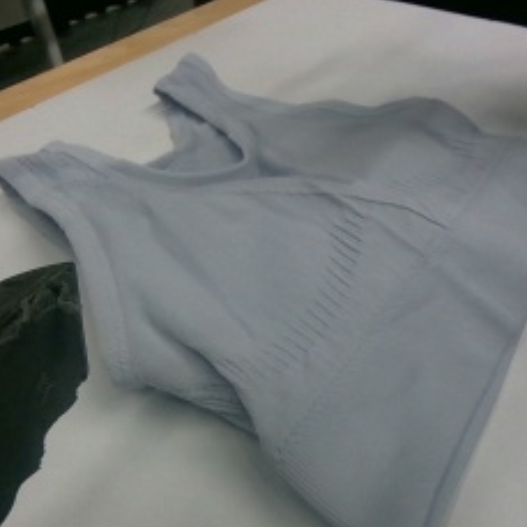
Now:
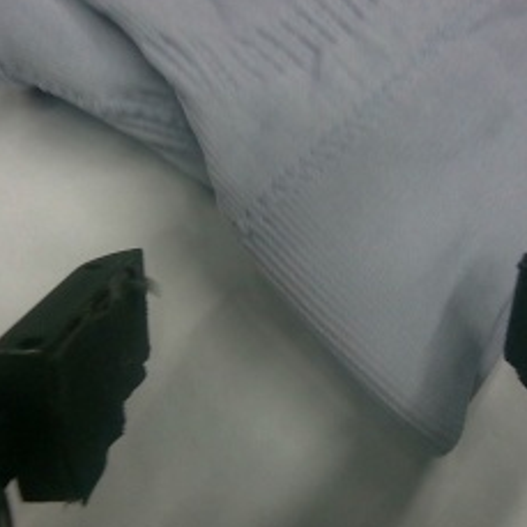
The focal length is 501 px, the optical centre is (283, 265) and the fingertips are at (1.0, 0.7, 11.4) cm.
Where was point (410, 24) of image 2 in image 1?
[354, 326]
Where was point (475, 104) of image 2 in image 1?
[400, 364]
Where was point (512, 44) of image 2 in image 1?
[416, 327]
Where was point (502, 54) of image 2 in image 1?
[411, 333]
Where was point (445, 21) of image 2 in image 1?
[374, 322]
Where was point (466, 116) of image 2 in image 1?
[395, 372]
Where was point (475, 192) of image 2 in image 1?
[409, 417]
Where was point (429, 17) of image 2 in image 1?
[364, 321]
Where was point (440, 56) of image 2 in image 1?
[374, 342]
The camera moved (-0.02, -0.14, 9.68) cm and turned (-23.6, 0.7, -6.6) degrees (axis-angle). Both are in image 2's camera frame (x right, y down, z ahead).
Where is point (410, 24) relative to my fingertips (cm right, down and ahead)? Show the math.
Match in image 1: (354, 326)
Lens distortion: small
Without the rotation = (354, 326) rotated by (23.6, -0.7, 6.6) degrees = (354, 124)
Shift in y = 124 − 24 = 100 px
Pixels from centre = 124 − 265 = -141 px
Depth = (focal length × move down − pixels from centre × move ahead) ÷ shift = (501 × (-0.14) − (-141) × 9.68) ÷ 100 = (-70.14 − (-1364.88)) ÷ 100 = 1294.74 ÷ 100 = 12.9 cm
Right of the camera = (x − centre x) × depth ÷ focal length = (410 − 283) × 12.9 ÷ 501 = 3.3 cm
Down from the camera = (y − centre y) × depth ÷ focal length = (24 − 265) × 12.9 ÷ 501 = -6.2 cm
Offset = (right, down, depth) − fingertips = (3.3, -6.2, 12.9) − (1.0, 0.7, 11.4) = (2.3, -6.9, 1.5) cm
Between the fingers? no
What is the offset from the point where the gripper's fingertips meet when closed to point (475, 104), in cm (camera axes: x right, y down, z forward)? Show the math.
Match in image 1: (400, 364)
Lens distortion: small
Without the rotation = (400, 364) rotated by (23.6, -0.7, 6.6) degrees = (393, 168)
Shift in x = 393 − 475 = -82 px
Pixels from centre = 393 − 283 = 110 px
Depth = (focal length × move right − pixels from centre × move ahead) ÷ shift = (501 × (-0.02) − 110 × 9.68) ÷ (-82) = (-10.02 − 1064.8) ÷ (-82) = -1074.82 ÷ (-82) = 13.1 cm
Right of the camera = (x − centre x) × depth ÷ focal length = (475 − 283) × 13.1 ÷ 501 = 5.0 cm
Down from the camera = (y − centre y) × depth ÷ focal length = (104 − 265) × 13.1 ÷ 501 = -4.2 cm
Offset = (right, down, depth) − fingertips = (5.0, -4.2, 13.1) − (1.0, 0.7, 11.4) = (4.0, -4.9, 1.7) cm
Between the fingers? no
